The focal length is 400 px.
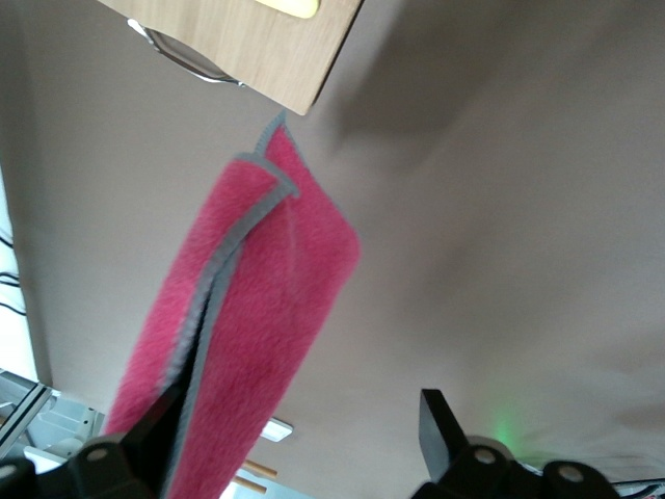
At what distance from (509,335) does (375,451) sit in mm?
525

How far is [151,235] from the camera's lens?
557 mm

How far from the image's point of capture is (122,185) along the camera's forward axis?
50.4 centimetres

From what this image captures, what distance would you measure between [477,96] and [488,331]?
0.32m

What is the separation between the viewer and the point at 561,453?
716 millimetres

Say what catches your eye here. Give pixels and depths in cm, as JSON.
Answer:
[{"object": "cloth", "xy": [265, 301], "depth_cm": 16.6}]

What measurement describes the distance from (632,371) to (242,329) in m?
0.57

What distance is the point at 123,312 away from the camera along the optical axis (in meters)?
0.73

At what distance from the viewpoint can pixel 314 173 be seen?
16.74 inches

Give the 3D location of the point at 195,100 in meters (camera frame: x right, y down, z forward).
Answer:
(-0.139, -0.150, 0.399)

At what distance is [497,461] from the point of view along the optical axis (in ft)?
0.34

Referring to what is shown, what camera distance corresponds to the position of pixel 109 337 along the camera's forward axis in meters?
0.81

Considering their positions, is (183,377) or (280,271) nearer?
(183,377)

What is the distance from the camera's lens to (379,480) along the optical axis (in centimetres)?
102.4

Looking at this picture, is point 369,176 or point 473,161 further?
point 369,176

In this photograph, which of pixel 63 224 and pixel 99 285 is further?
pixel 99 285

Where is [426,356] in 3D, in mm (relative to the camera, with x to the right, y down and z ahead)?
(138, 158, 605)

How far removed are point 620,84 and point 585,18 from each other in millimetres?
60
